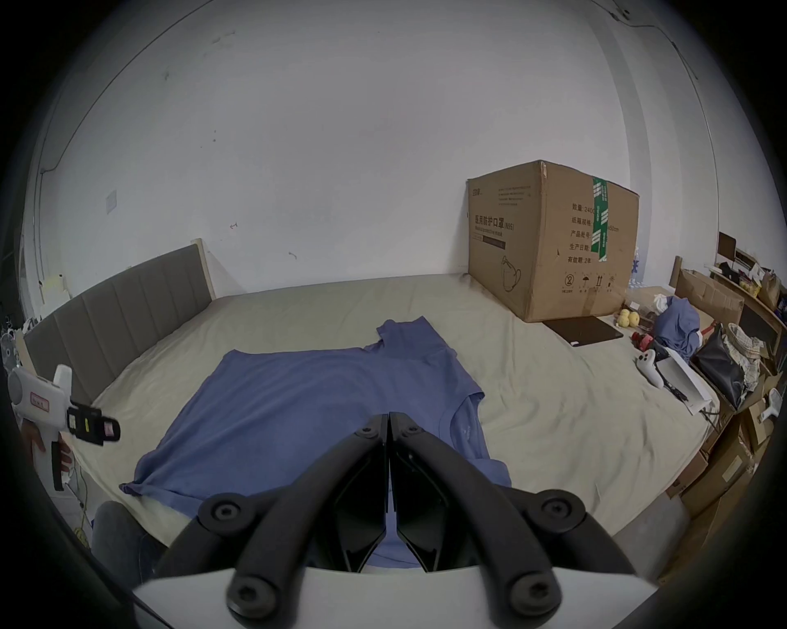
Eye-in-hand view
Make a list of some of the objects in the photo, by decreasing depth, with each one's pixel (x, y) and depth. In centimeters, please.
- dark brown flat board: [581, 331], 58.2 cm
- large cardboard box: [549, 240], 55.6 cm
- blue t-shirt: [258, 422], 36.6 cm

